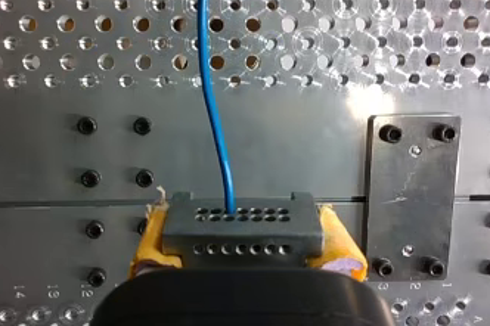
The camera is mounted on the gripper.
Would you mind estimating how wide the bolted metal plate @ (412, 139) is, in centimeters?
5.0

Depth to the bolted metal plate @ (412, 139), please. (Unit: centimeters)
25.2

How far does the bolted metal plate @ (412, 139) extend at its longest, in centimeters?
9.9

